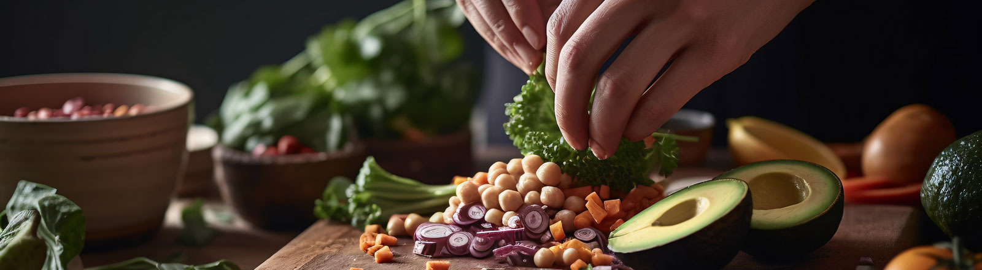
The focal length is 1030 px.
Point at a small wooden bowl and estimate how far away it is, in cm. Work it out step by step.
Pixel: (281, 184)
Endpoints: (220, 191), (358, 170)
Apparent size = √((358 − 220)² + (191 − 170)²) = 140 px
True size ≈ 10.9 cm
Depth = focal length × true size ÷ apparent size = 1030 × 10.9 ÷ 140 = 80.2 cm
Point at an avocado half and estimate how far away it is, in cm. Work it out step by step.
Pixel: (790, 206)
Endpoints: (738, 167), (831, 238)
Apparent size = √((831 − 738)² + (238 − 167)²) = 117 px
True size ≈ 6.7 cm
Depth = focal length × true size ÷ apparent size = 1030 × 6.7 ÷ 117 = 59.0 cm
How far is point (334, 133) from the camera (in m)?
0.88
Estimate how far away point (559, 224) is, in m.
0.61
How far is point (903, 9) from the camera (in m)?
1.01
